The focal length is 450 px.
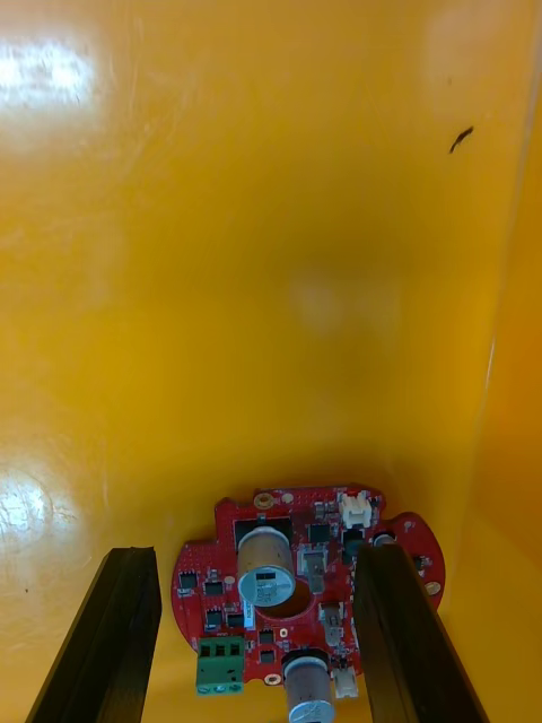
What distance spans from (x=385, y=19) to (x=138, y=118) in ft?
0.192

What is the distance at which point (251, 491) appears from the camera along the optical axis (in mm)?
137

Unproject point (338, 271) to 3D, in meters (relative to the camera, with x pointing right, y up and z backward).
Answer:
(0.020, 0.021, -0.116)

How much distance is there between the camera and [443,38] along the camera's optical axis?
0.329 ft

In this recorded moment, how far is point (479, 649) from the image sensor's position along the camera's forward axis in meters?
0.164

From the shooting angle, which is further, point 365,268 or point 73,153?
point 365,268

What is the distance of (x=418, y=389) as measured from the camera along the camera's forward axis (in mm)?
135

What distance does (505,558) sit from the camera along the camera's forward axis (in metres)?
0.144

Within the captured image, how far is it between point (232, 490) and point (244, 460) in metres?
0.011

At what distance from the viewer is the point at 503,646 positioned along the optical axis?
0.152 meters

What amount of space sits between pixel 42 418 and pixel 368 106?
11.2 cm

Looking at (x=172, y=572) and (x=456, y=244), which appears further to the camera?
(x=172, y=572)

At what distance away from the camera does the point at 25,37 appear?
8.6 centimetres

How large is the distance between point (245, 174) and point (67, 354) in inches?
2.43

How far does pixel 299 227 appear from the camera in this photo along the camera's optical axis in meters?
0.110

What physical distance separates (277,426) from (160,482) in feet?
0.124

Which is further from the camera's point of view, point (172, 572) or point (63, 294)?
point (172, 572)

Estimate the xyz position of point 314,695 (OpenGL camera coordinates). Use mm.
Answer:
(18, -113, -144)

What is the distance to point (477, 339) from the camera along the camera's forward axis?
133 millimetres

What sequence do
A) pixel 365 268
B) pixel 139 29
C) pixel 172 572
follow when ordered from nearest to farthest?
pixel 139 29 → pixel 365 268 → pixel 172 572

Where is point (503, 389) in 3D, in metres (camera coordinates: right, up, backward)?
(0.074, -0.012, -0.135)

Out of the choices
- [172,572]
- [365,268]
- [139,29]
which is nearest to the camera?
[139,29]
